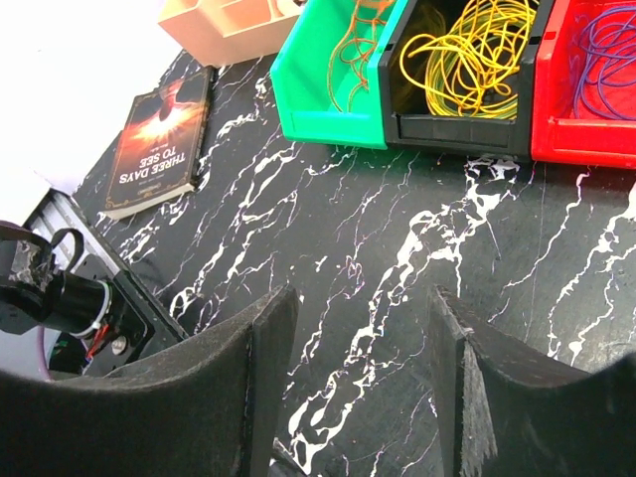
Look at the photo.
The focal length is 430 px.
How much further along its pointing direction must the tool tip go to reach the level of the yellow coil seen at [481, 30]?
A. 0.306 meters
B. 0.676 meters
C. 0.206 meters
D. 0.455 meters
A

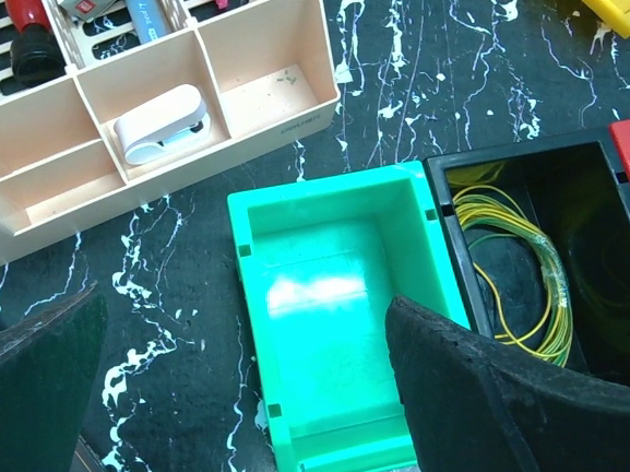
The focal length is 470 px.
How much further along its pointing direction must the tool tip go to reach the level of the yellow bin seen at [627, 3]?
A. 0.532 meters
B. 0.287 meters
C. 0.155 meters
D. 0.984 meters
B

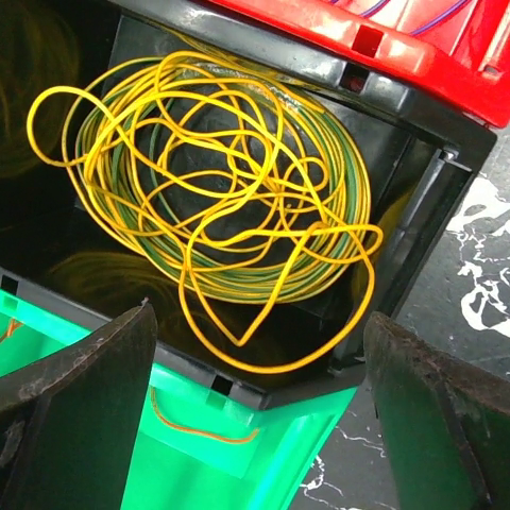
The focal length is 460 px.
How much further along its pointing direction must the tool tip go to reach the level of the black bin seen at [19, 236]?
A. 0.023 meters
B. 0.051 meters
B

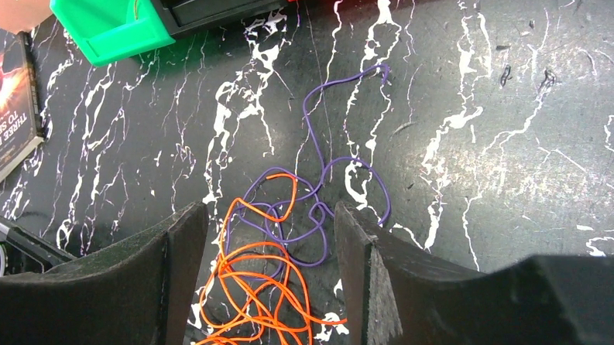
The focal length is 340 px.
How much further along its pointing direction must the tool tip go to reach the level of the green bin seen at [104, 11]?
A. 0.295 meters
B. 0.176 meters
A

